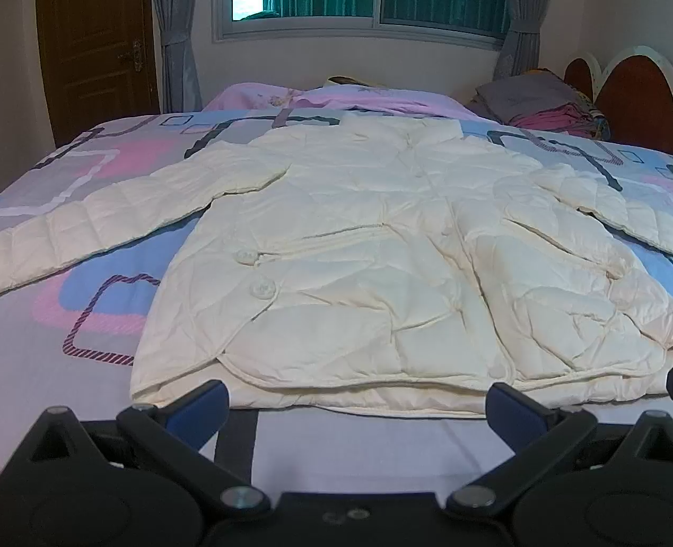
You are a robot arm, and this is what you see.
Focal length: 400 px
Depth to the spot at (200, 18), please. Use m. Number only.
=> 1.657
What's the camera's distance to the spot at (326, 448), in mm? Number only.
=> 224
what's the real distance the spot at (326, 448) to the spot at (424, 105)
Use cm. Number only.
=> 94.5
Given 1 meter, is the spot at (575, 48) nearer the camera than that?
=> no
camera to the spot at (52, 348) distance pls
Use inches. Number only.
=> 10.8
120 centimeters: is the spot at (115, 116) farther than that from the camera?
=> yes
